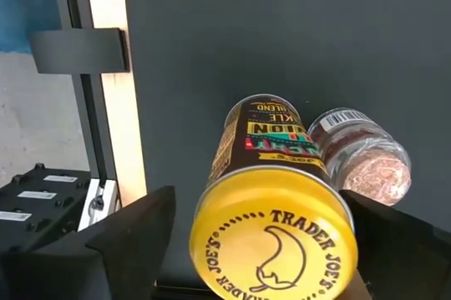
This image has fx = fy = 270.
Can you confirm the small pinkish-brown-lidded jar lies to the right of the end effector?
yes
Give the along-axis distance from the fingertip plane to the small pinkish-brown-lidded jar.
1.7 cm
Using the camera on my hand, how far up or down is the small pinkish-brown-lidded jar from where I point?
up by 1.0 cm
